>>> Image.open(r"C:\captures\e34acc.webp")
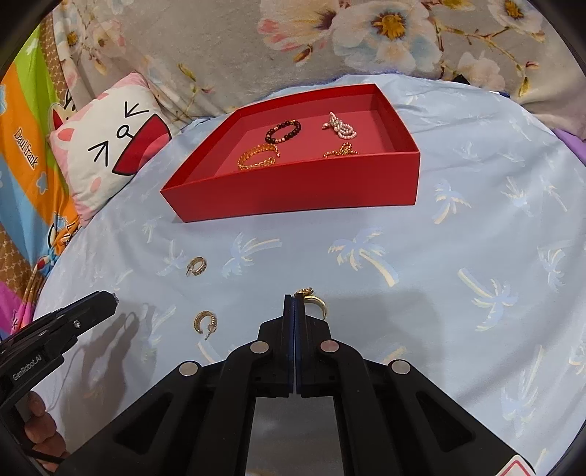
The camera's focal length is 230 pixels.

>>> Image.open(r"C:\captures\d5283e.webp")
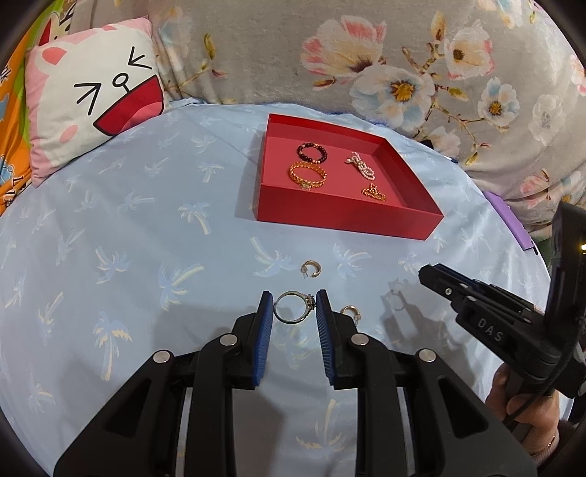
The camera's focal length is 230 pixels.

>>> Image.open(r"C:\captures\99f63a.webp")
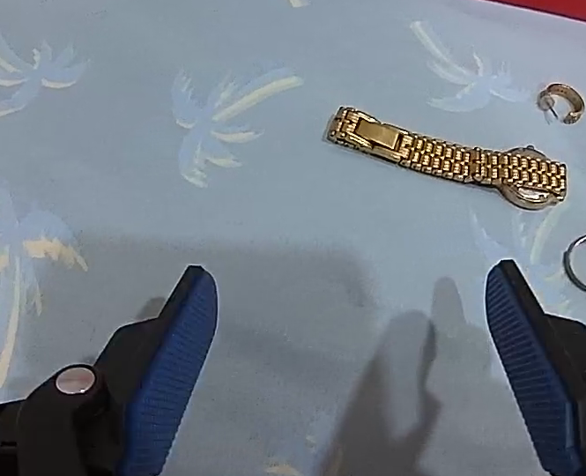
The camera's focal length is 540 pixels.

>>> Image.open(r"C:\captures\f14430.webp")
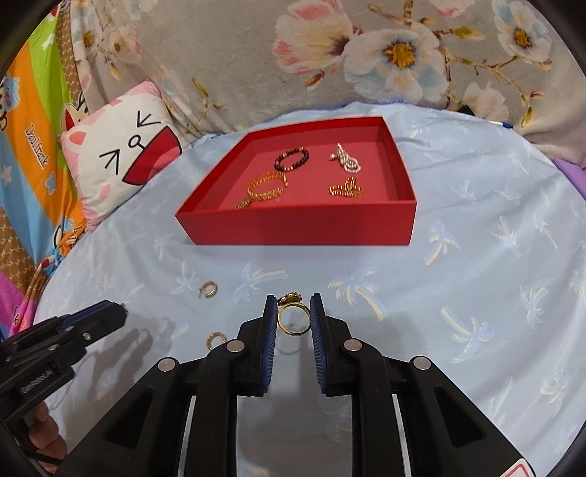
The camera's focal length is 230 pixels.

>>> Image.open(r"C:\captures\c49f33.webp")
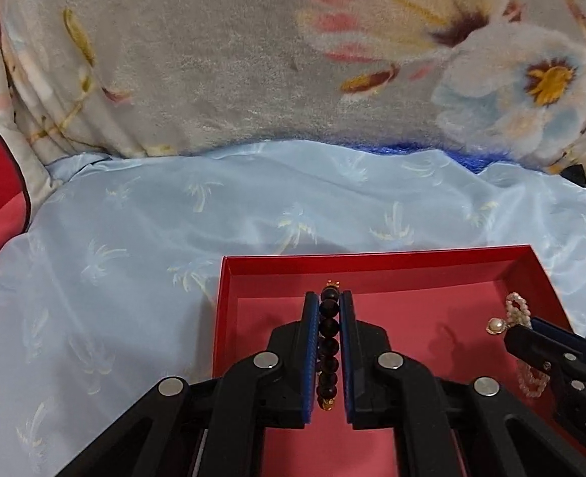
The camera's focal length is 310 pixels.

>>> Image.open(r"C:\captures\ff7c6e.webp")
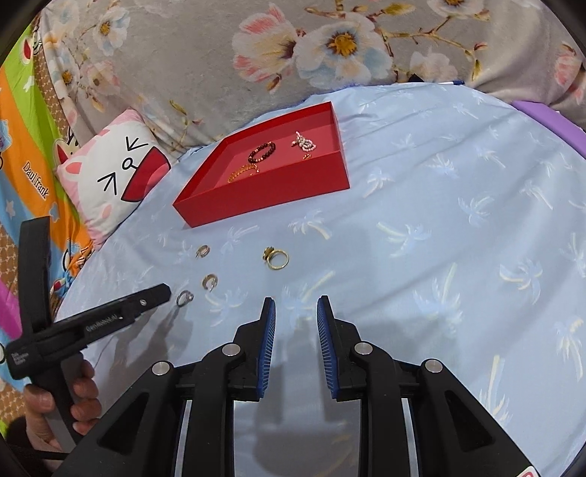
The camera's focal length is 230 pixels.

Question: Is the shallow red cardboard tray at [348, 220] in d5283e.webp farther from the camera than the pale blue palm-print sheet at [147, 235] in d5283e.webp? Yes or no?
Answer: yes

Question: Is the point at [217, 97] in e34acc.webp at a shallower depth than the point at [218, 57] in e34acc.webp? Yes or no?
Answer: no

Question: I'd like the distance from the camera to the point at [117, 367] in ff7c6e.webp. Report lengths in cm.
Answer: 19cm

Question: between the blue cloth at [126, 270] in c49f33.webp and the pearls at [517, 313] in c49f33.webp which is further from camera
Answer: the blue cloth

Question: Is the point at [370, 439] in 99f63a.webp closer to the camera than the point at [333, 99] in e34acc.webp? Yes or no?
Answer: yes

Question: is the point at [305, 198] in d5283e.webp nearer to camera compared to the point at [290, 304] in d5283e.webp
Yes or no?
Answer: no

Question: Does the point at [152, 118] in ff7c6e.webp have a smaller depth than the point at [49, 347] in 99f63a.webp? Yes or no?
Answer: no

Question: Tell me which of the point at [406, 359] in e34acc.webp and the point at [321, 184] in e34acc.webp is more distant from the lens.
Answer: the point at [321, 184] in e34acc.webp

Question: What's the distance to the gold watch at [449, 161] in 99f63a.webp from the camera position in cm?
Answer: 17cm

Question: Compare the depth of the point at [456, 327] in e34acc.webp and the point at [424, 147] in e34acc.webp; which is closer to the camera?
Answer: the point at [456, 327] in e34acc.webp

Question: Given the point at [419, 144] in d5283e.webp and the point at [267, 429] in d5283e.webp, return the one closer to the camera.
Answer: the point at [267, 429] in d5283e.webp

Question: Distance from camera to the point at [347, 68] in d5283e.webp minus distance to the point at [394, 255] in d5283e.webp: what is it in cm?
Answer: 15cm

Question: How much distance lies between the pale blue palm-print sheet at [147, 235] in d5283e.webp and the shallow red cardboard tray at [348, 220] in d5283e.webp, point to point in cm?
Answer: 22cm

